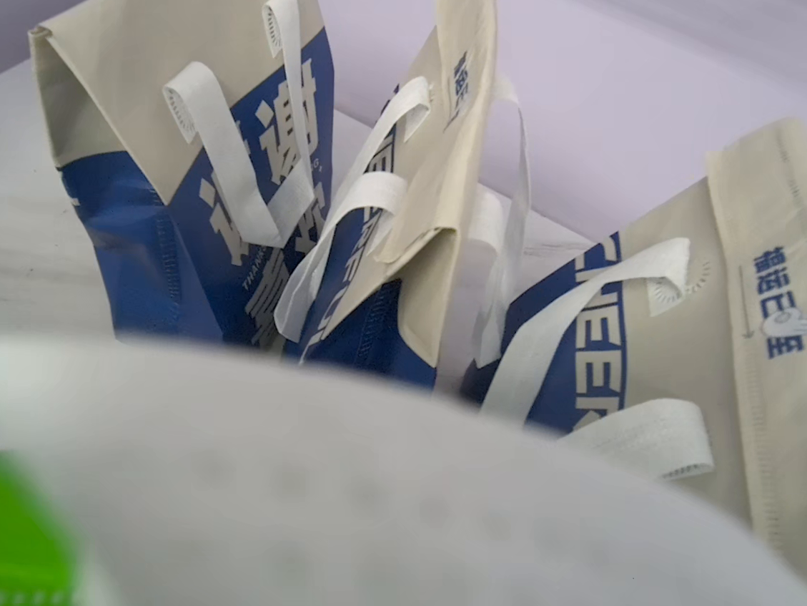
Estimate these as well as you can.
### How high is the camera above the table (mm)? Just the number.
366

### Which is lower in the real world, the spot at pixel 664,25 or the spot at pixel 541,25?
spot at pixel 541,25

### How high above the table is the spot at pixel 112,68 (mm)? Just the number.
237

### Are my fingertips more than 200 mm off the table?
Yes

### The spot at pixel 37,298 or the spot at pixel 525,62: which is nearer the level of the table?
spot at pixel 37,298

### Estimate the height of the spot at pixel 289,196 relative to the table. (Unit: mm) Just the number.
113

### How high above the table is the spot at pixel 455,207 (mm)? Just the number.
265

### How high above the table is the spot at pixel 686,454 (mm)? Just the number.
228

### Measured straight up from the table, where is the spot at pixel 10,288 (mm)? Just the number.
0

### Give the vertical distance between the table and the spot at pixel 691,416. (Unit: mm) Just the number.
228

